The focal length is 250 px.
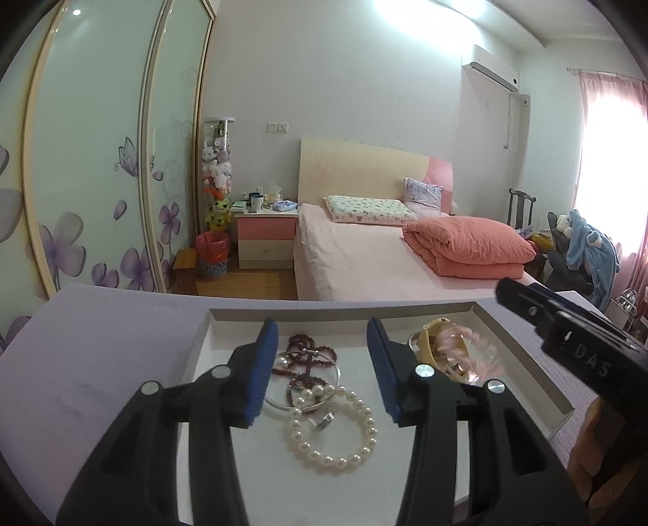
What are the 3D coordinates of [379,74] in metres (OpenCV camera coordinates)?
(0.501, -1.684, 1.698)

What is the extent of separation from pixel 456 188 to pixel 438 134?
611 mm

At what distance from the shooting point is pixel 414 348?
0.241 meters

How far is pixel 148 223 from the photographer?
3.667 ft

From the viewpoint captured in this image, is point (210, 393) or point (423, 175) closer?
point (210, 393)

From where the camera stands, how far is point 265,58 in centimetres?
150.5

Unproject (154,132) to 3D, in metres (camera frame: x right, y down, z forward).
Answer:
(-0.957, -0.747, 1.017)

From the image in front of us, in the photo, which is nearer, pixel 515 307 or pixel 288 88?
pixel 515 307

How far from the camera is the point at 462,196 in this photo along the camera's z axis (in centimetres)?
231.6

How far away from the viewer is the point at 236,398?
69 mm

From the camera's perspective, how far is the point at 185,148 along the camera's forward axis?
1.524 m

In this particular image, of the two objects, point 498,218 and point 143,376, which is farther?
point 498,218

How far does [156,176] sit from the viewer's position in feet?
3.796

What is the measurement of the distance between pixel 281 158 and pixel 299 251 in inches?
35.02

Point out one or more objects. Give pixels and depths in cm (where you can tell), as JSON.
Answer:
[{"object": "pink bed", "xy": [365, 259], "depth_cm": 121.6}, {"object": "pearl bracelet", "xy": [332, 429]}, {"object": "white tray", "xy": [324, 314], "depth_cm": 25.5}, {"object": "nightstand", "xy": [265, 239], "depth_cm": 182.2}, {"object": "dark red bead string", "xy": [308, 356]}, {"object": "silver hoop", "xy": [325, 399]}]

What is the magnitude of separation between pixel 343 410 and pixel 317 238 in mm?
1262

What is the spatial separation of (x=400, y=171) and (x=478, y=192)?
43.38 inches

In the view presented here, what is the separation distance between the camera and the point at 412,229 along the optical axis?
4.713 ft
